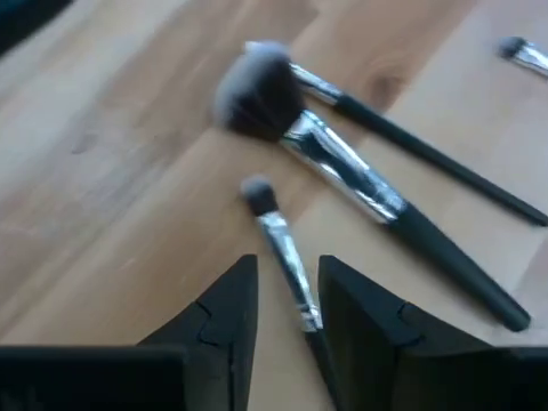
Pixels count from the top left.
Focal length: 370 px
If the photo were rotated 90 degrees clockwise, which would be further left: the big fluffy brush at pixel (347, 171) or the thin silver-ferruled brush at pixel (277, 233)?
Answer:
The thin silver-ferruled brush.
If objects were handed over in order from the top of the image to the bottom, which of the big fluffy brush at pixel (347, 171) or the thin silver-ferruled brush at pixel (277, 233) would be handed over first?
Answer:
The big fluffy brush.
